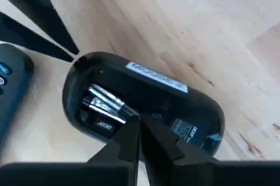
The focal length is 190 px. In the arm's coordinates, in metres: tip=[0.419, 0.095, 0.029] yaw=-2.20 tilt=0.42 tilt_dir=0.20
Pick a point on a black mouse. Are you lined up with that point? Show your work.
Black mouse: pixel (170, 111)
Where the gripper would land: (151, 111)
Offset right in the image ~ 0.017 m
Offset up in the image ~ 0.006 m
Image right, in the arm's axes = (cos(yaw), sin(yaw)) = (cos(-2.20), sin(-2.20)) = (-0.589, -0.808)
Image up, in the arm's axes = (-sin(yaw), cos(yaw)) = (0.808, -0.589)
Move = offset right * image right + offset up * image up = 0.017 * (-0.589, -0.808) + 0.006 * (0.808, -0.589) = (-0.005, -0.017) m
Target = tip + move = (0.419, 0.095) + (-0.005, -0.017) = (0.414, 0.078) m
Distance to move = sqrt((-0.005)**2 + (-0.017)**2) = 0.018 m
Lined up (within 0.02 m)? 0.018 < 0.02, so yes
